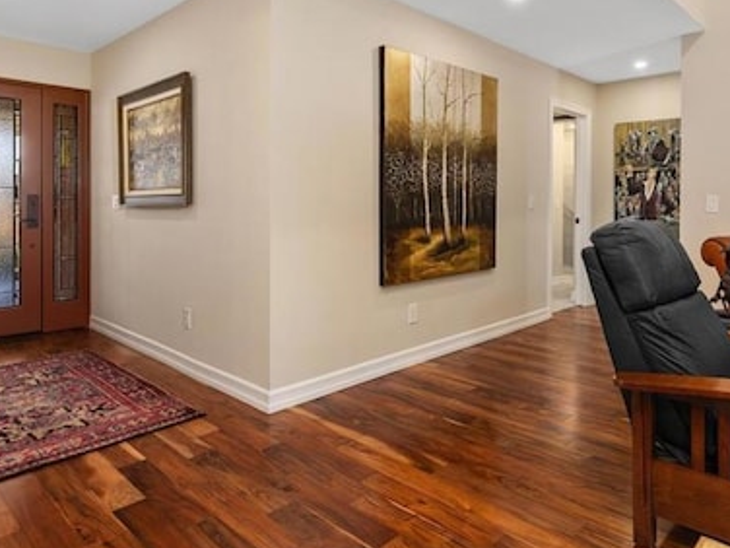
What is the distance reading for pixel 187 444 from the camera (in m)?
2.59

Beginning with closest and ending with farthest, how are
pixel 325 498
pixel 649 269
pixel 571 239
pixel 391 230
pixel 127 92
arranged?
pixel 649 269 → pixel 325 498 → pixel 391 230 → pixel 127 92 → pixel 571 239

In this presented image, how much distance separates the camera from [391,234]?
133 inches

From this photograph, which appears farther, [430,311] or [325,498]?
[430,311]

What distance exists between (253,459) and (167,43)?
2750mm

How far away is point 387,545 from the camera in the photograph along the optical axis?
1.81 metres

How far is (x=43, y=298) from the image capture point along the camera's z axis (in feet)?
15.4

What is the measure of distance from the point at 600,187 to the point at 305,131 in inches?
152

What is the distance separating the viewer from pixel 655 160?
16.8 ft

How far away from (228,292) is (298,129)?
1025mm

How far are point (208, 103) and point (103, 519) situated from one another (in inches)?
87.3

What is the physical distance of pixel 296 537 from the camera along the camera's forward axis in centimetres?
188

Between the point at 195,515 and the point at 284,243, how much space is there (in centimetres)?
134

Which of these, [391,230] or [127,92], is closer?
[391,230]

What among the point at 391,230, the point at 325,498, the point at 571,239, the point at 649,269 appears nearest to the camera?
the point at 649,269

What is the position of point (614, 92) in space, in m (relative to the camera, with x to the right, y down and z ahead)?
(2.70, -1.96, 5.38)

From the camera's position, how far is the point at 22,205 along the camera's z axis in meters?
4.50

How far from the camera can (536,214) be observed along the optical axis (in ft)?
15.3

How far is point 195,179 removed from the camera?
3.41 m

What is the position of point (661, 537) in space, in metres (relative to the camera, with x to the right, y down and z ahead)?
(0.97, 0.85, 1.76)

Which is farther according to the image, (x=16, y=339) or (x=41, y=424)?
(x=16, y=339)

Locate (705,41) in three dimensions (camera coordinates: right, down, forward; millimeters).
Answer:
(2490, -1692, 3541)

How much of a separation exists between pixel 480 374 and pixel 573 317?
6.64 feet
